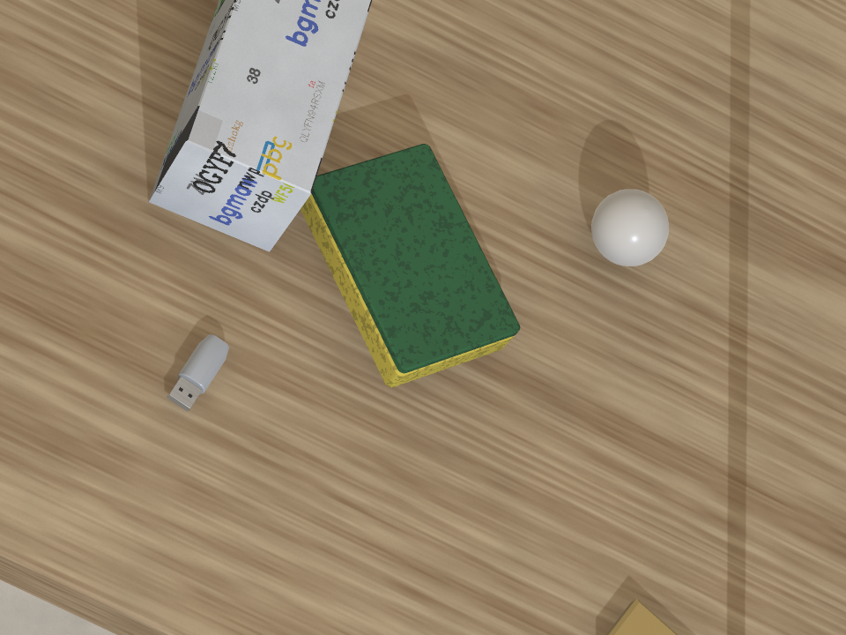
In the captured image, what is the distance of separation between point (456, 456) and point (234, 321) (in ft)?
0.416

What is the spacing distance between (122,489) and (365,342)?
0.496ft

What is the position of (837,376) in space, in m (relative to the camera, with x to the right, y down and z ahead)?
(0.218, 0.031, 1.504)

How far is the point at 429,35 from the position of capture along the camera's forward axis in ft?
4.924

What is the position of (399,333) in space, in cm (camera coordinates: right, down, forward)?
(-1.1, 0.8, 139.1)

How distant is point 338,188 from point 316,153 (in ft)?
0.161

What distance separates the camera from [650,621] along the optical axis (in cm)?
139.0

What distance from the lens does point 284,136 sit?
136.4 cm

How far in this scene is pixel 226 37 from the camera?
137.6 centimetres

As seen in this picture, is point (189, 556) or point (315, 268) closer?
point (189, 556)

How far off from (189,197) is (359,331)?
0.107 meters

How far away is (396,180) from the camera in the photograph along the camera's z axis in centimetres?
142.7

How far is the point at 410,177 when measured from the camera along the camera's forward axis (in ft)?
4.693

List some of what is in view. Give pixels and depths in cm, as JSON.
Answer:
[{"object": "sponge", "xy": [408, 265], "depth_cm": 140.9}]

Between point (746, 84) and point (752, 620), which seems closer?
point (752, 620)

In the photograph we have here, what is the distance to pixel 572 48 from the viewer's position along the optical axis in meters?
1.531

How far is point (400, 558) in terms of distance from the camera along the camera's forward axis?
1369mm

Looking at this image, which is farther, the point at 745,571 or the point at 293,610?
the point at 745,571
